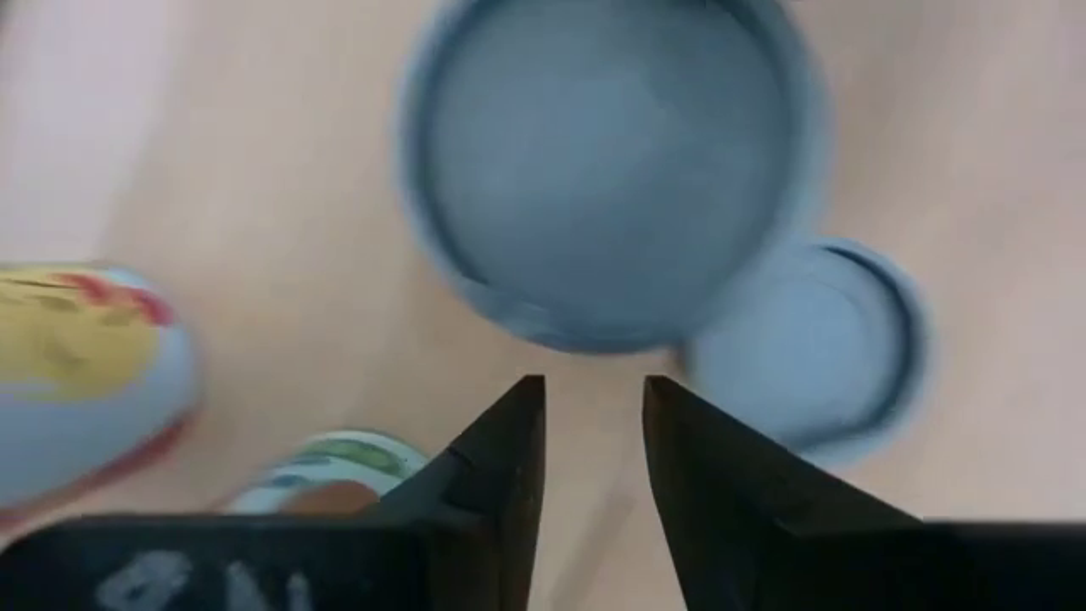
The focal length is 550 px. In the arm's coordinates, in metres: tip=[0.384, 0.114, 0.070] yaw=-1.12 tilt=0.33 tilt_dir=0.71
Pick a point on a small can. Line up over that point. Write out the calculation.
Small can: pixel (348, 465)
Going straight down, the gripper lands at: (594, 372)
Offset right in the image ~ -0.057 m
Offset up in the image ~ -0.020 m
Image right, in the arm's axes = (cos(yaw), sin(yaw)) = (cos(-1.12), sin(-1.12)) = (0.436, -0.900)
Image up, in the arm's axes = (-sin(yaw), cos(yaw)) = (0.900, 0.436)
Move = offset right * image right + offset up * image up = -0.057 * (0.436, -0.900) + (-0.020) * (0.900, 0.436) = (-0.043, 0.043) m
New position = tip + move = (0.384, 0.114) + (-0.043, 0.043) = (0.341, 0.157) m
Length of the move = sqrt((-0.043)**2 + 0.043**2) = 0.061 m
Lined up already (within 0.02 m)? 0.061 >= 0.02, so no
